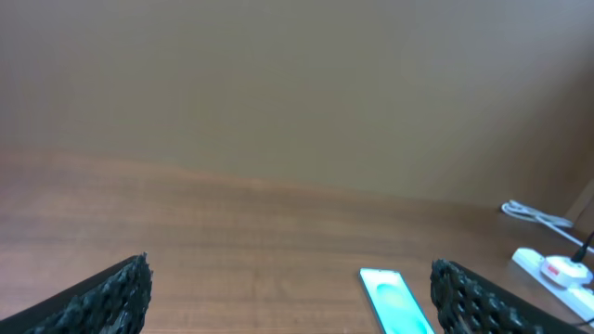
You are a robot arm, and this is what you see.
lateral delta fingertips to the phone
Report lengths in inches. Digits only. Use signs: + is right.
+5.2

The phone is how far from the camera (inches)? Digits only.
15.3

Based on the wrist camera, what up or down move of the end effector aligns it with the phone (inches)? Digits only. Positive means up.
-10.6

